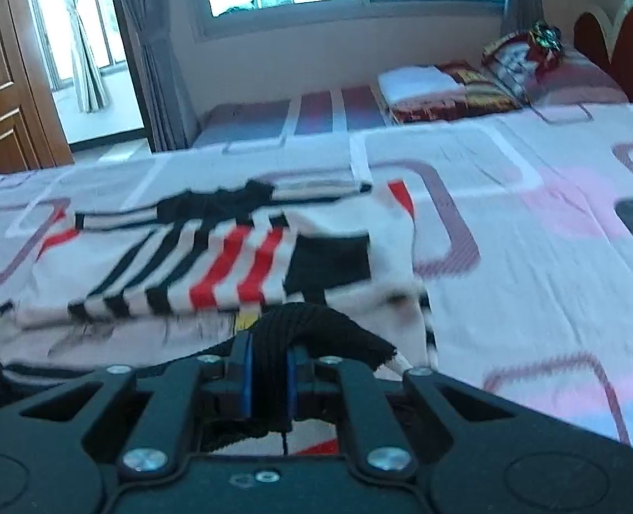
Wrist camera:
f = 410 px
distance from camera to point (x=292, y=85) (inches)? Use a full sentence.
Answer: From where the picture was taken, point (x=292, y=85) is about 76.6 in away.
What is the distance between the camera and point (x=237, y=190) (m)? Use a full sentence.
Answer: Point (x=237, y=190) is at a depth of 0.539 m.
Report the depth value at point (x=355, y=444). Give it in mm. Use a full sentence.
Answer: From the viewpoint of this photo, point (x=355, y=444) is 64 mm away.
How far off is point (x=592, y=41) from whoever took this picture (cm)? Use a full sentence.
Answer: The distance between the lens and point (x=592, y=41) is 149.3 cm.
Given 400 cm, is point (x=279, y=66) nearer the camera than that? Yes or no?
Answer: yes
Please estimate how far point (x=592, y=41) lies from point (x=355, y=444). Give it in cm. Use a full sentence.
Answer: The distance of point (x=592, y=41) from point (x=355, y=444) is about 225.4 cm.
